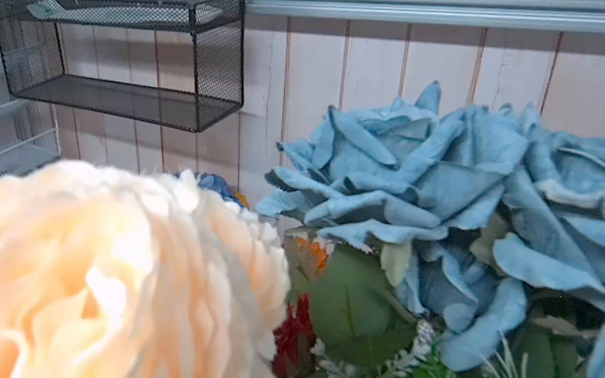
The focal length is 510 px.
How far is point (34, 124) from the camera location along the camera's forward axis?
798mm

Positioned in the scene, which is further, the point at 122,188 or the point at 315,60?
the point at 315,60

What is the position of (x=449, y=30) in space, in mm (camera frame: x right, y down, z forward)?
(146, -157, 601)

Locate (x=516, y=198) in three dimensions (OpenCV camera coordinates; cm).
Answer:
(6.3, 0.3, 17.5)

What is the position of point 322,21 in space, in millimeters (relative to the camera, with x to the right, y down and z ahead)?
(15, -188, 643)

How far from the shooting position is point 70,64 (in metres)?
0.79

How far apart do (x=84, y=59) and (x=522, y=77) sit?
61.0 cm

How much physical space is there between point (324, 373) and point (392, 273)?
51 mm

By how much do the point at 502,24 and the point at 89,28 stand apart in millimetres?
569

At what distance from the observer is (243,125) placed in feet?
2.40

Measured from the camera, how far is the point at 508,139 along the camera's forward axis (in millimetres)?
182

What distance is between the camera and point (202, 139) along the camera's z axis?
763 mm

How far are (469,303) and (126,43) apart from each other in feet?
2.26

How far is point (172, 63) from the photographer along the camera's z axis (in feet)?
2.40

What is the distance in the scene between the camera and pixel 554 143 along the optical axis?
188mm

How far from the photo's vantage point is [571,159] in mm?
189

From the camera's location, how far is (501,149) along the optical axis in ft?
0.59

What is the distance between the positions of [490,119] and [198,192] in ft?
0.43

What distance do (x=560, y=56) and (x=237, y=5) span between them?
335mm

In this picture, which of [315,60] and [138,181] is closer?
[138,181]
